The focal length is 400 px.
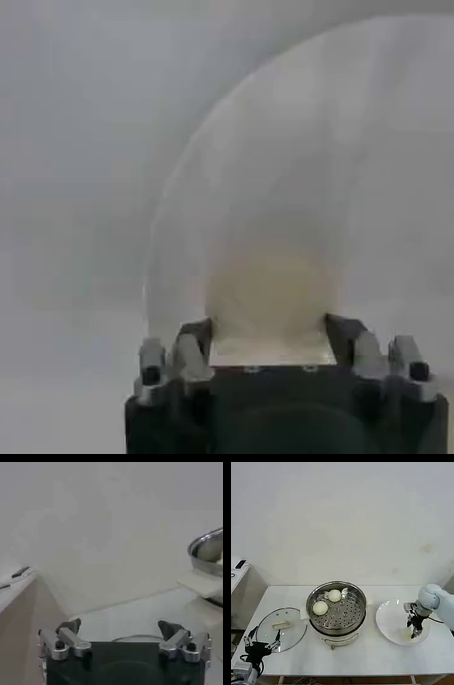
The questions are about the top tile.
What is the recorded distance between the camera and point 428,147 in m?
0.23

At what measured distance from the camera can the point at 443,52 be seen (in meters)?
0.22

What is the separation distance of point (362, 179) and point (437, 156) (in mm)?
47

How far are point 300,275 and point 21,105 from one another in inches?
8.04

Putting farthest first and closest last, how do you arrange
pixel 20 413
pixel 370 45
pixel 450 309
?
pixel 20 413, pixel 450 309, pixel 370 45

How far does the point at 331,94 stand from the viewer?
8.84 inches

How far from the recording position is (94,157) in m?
0.26

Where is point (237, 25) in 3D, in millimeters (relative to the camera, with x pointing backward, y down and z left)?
(-246, -123, -7)

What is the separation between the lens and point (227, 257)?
0.796 ft

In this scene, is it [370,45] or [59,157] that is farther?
[59,157]

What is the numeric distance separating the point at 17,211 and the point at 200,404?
0.20 metres

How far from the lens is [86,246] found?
0.26 metres

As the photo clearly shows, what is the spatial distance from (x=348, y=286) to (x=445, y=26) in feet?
0.51

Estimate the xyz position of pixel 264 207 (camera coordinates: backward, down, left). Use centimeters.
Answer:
(-24.0, -1.1, -2.3)

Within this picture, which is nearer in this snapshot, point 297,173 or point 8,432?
point 297,173

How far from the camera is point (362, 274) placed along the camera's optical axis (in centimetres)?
24.3

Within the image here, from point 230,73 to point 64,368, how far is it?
21.4 centimetres

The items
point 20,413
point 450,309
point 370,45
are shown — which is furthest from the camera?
point 20,413

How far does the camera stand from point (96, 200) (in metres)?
0.26

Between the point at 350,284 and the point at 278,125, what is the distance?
0.346 feet

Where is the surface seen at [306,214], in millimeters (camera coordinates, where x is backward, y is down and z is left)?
(-241, -8, -48)

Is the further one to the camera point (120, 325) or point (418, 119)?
point (120, 325)

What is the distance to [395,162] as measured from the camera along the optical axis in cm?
23.4
